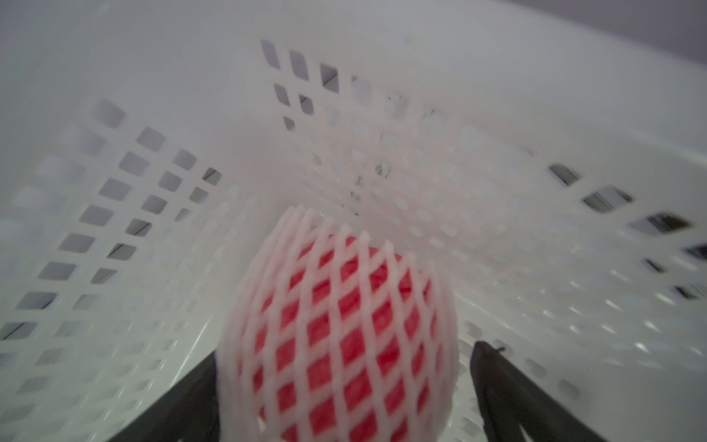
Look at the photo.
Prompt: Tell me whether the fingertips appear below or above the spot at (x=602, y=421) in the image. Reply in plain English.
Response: In the image, the fingertips are above the spot at (x=602, y=421).

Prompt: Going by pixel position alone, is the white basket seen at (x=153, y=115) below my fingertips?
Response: No.

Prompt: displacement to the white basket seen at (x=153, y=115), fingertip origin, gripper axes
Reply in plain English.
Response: 0.071 metres left, 0.078 metres up and 0.031 metres forward to reach the white basket seen at (x=153, y=115).

